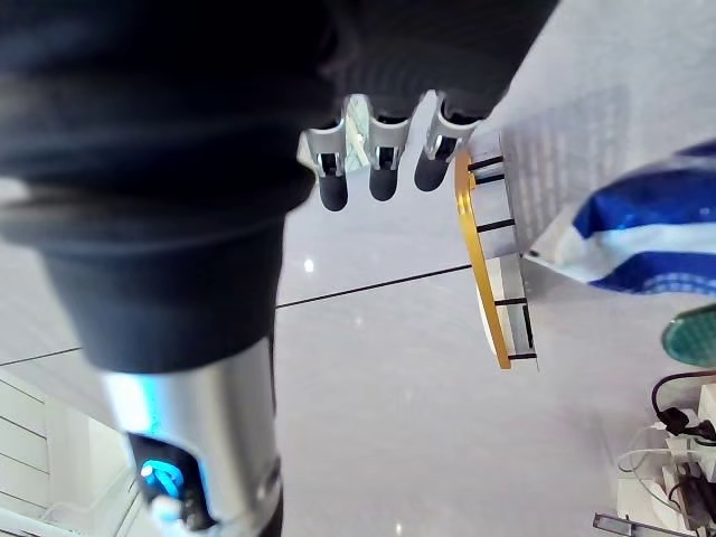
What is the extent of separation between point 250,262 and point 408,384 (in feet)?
2.747

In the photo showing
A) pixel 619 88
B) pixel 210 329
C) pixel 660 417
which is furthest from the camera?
pixel 660 417

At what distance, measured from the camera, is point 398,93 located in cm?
8.5

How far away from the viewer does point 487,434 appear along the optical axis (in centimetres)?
92.7

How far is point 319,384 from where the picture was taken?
0.910 m

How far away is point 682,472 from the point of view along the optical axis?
2.476 ft

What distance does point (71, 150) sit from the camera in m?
0.044

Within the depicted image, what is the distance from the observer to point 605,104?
39.4 cm

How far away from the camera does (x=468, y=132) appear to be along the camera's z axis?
0.152m

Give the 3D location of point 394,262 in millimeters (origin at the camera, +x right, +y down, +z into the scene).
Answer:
(84, -34, 620)

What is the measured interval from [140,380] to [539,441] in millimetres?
1082

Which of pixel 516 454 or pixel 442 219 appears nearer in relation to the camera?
pixel 442 219

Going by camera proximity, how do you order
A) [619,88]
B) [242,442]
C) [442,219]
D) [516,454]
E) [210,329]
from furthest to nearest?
[516,454]
[442,219]
[619,88]
[242,442]
[210,329]

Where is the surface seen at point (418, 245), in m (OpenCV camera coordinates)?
(0.122, -0.061, 0.587)

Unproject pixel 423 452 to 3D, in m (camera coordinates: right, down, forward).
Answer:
(0.231, 0.528, 1.050)

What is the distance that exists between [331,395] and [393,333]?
0.310m

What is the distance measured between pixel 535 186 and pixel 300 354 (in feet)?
2.011

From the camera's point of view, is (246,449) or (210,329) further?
(246,449)

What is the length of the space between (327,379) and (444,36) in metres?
0.881

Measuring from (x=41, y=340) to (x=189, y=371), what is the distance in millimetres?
1245

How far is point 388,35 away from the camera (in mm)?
65

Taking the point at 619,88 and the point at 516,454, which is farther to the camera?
the point at 516,454

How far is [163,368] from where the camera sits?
69mm
